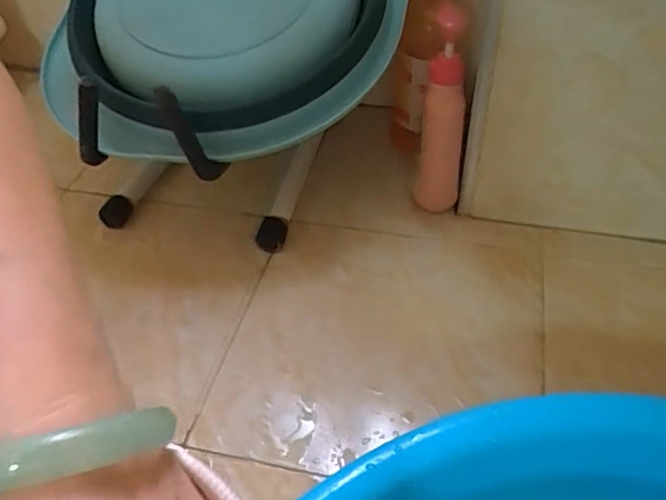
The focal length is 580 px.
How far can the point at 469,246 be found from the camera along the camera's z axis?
2.169 feet

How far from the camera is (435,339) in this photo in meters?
0.570

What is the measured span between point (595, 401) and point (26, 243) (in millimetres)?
288

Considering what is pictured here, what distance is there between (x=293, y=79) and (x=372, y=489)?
1.282 ft

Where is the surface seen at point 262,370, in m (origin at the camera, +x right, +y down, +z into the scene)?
(-0.067, 0.113, 0.551)

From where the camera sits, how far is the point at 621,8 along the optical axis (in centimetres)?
51.6

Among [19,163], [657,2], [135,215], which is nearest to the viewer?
[19,163]

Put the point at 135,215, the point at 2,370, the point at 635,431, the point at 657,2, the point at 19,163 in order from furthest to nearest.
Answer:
the point at 135,215, the point at 657,2, the point at 635,431, the point at 19,163, the point at 2,370

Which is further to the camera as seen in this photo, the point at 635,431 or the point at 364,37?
the point at 364,37

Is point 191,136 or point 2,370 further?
point 191,136

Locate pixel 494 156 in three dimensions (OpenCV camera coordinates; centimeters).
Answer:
(17.9, -10.4, 64.4)

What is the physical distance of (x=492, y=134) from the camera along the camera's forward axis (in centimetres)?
62.8

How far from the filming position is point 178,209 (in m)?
0.732

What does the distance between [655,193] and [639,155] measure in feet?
0.184

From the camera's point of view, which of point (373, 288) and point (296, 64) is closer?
point (296, 64)

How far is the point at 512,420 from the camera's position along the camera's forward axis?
31.9cm

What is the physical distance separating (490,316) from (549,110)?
0.216 metres

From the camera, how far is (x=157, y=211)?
2.391ft

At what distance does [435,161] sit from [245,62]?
0.812ft

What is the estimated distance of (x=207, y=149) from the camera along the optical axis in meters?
0.559

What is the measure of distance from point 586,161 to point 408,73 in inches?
9.85

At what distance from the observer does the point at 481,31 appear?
57.0 cm

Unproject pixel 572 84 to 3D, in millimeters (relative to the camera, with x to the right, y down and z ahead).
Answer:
(232, -161, 561)
